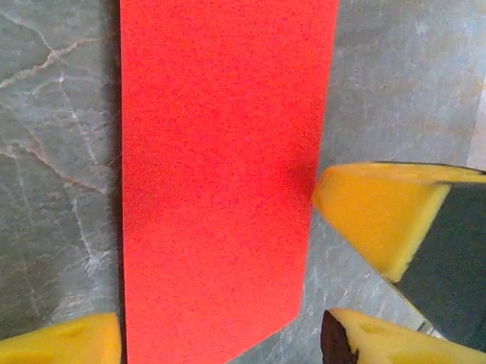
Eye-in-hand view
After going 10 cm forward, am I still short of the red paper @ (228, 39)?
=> Nope.
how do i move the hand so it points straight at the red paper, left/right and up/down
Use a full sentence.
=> Aiming the tool tip at the red paper without moving forward requires 0.3 cm to the right and 6.3 cm up.
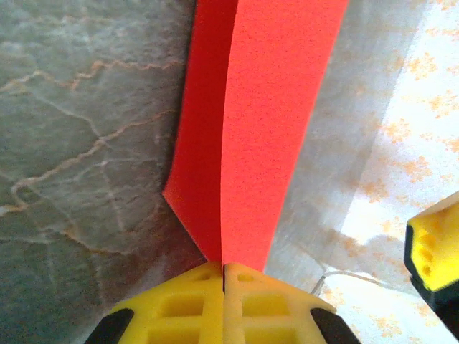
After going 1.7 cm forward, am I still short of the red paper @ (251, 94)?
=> Yep.
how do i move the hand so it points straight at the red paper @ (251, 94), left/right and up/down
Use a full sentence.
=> Aiming the tool tip at the red paper @ (251, 94) without moving forward requires 0.8 cm to the right and 5.2 cm up.
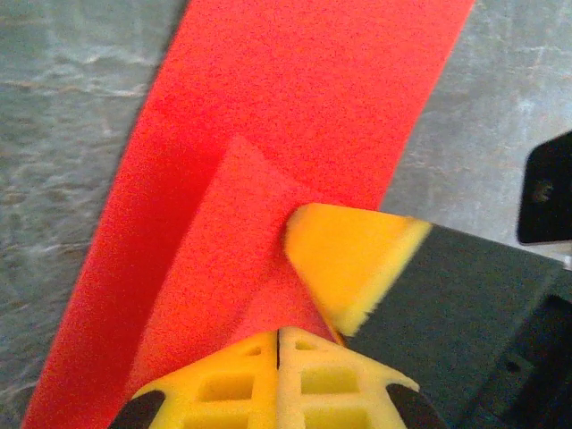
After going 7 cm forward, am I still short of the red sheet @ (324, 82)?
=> Nope.
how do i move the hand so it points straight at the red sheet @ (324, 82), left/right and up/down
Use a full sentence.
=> Aiming the tool tip at the red sheet @ (324, 82) without moving forward requires 1.1 cm to the right and 6.2 cm up.
